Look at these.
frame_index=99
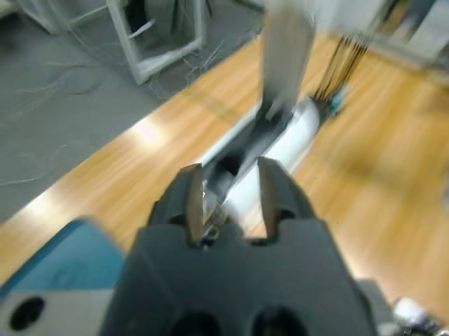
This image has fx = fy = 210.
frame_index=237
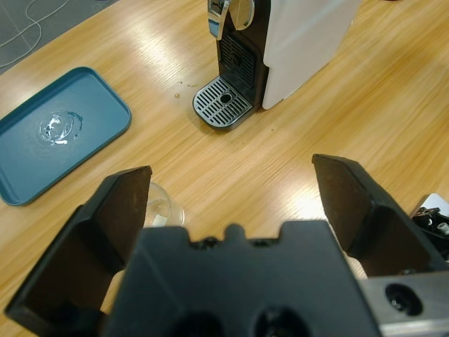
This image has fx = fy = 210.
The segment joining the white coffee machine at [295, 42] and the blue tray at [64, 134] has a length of 38 cm.
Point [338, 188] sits 10 cm from the camera.
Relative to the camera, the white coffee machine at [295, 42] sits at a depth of 25 cm.
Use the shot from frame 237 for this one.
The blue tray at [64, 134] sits 35 cm from the camera.
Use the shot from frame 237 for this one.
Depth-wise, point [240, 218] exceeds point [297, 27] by 8 cm.
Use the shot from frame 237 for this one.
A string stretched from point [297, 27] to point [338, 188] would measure 22 cm.
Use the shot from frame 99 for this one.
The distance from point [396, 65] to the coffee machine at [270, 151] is 78 cm.
